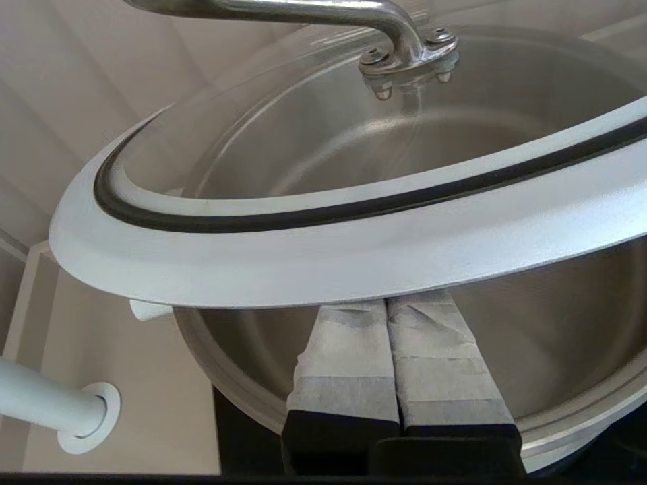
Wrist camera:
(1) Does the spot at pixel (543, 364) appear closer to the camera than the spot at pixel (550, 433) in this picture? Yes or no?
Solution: no
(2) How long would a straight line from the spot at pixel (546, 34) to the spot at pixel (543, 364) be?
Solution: 0.242 m
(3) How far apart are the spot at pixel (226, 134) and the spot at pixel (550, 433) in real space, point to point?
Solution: 0.285 m
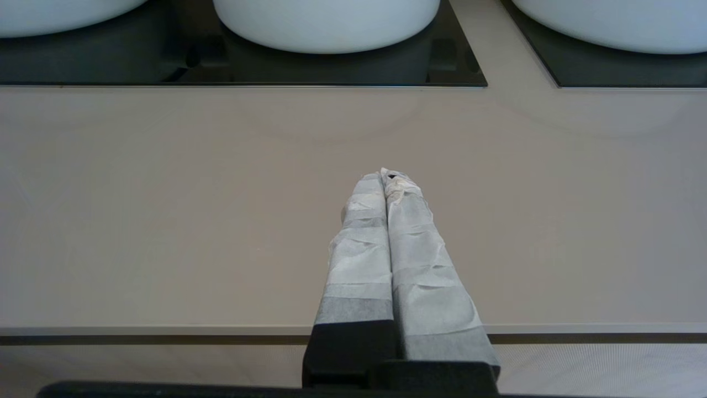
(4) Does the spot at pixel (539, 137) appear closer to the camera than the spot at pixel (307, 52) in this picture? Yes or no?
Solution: yes
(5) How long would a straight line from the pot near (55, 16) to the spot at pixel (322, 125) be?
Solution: 0.378 m
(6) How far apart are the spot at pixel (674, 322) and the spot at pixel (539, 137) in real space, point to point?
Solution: 0.176 m
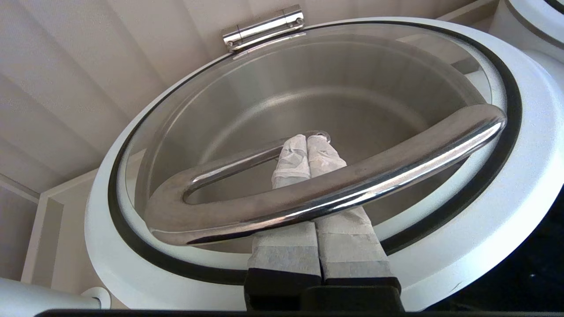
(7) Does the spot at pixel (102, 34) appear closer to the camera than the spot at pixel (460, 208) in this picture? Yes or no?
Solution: no
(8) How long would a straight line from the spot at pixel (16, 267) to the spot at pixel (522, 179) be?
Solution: 0.580 m
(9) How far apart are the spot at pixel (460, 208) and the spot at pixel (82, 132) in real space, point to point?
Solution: 0.499 m
